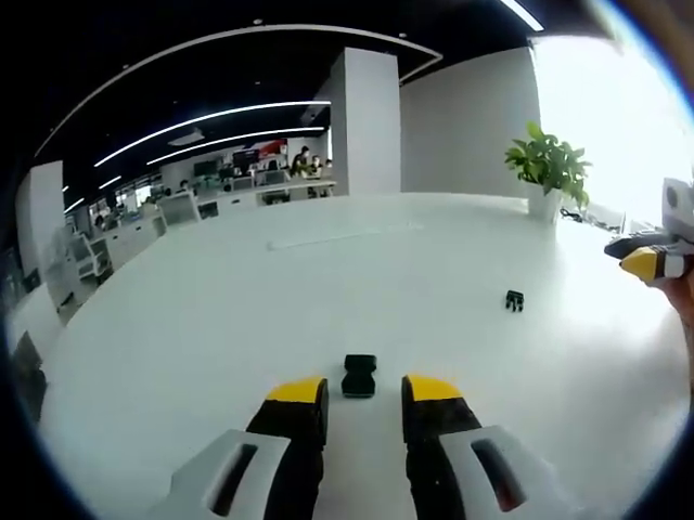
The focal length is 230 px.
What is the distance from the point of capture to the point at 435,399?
0.076 metres

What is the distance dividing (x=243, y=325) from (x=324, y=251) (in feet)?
0.568

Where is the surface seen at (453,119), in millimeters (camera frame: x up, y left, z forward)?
(1652, -1051, 1927)

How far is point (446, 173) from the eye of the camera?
2.319m

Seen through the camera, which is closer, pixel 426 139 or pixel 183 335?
pixel 183 335

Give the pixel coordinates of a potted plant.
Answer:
[551, 173]

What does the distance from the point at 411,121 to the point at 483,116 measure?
3.786 ft

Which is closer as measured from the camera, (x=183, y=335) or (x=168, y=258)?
(x=183, y=335)

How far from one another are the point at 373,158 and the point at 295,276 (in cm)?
239.0

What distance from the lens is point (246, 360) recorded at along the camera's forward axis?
14.0 centimetres

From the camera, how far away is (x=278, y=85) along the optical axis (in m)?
2.555

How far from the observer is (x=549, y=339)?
135 mm

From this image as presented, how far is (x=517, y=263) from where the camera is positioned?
0.268 meters

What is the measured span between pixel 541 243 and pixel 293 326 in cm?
47.7

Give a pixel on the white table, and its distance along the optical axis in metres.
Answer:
(195, 326), 0.169 metres

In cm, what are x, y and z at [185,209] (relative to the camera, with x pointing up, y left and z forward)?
(56.7, 156.0, 160.9)

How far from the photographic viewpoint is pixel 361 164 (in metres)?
2.279

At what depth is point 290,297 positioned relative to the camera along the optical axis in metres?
0.215

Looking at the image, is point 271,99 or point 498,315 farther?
point 271,99
